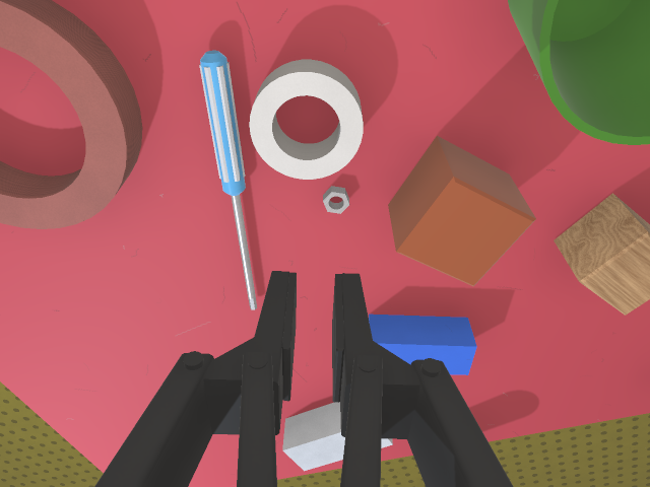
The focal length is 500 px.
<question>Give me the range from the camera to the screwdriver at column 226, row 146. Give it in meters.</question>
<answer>approximately 0.24m</answer>
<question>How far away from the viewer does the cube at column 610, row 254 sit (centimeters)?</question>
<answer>approximately 25cm</answer>
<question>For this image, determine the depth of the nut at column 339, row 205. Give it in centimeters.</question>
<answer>approximately 27cm</answer>
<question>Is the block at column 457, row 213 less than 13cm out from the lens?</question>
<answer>nope</answer>
